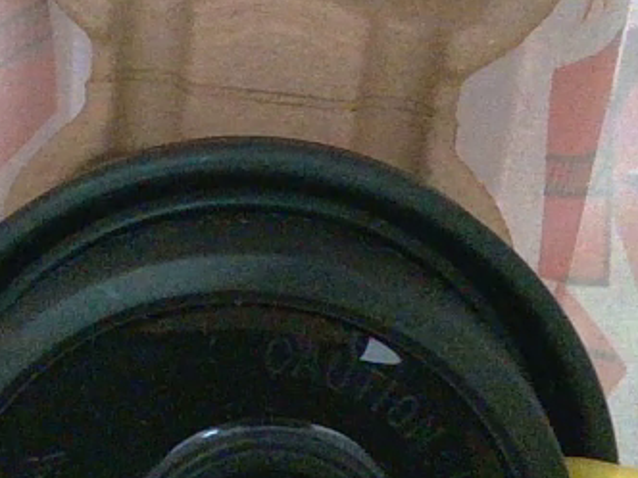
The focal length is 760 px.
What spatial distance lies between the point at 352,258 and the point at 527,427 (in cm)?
2.4

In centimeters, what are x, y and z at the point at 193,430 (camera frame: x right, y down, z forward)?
(-1.3, 1.9, 7.6)

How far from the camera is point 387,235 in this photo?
9.1 cm

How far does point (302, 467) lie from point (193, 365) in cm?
1.5

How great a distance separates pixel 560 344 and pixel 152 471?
0.052 metres

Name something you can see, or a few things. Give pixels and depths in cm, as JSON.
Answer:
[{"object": "takeout coffee", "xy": [246, 365], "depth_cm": 7.5}]

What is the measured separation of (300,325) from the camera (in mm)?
75

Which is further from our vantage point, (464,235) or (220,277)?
(464,235)

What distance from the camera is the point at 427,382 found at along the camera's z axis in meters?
0.077

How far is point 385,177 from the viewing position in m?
0.091

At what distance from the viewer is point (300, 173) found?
0.089m

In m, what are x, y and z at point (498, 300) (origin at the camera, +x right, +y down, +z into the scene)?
(0.022, 0.007, 0.097)

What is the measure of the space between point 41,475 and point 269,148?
4.4cm

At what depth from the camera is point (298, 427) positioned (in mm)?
76

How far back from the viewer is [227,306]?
2.93 inches

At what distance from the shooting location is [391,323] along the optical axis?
75mm
